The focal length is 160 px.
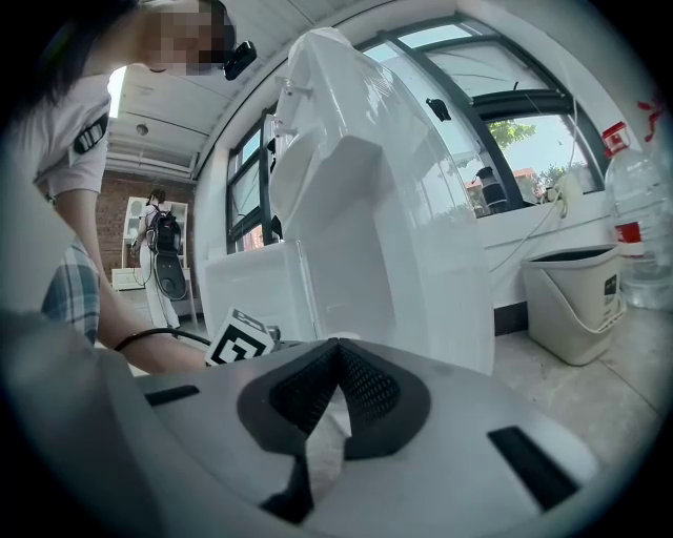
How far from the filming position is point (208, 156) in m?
2.023

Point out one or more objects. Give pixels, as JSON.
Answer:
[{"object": "pale bin", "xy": [574, 299]}, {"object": "person", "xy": [146, 233]}]

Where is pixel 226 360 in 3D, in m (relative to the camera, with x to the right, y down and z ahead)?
(-0.125, 0.107, 0.138)

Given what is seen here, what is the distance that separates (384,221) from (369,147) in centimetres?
6.8

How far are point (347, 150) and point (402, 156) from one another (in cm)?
5.1

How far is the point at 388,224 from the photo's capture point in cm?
14.0

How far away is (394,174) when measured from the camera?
12.4 cm

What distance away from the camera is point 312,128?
0.456 ft

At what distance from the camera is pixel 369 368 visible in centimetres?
7.5

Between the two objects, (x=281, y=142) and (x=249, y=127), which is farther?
(x=249, y=127)

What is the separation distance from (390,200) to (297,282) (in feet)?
0.962

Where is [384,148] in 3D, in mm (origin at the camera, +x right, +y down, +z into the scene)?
(41, -106, 123)

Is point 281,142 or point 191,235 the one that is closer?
point 281,142

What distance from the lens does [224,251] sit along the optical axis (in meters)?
1.865

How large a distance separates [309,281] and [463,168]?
959mm

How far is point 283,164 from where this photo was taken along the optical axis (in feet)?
0.579

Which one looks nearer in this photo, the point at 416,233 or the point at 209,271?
the point at 416,233

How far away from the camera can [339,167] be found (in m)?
0.143
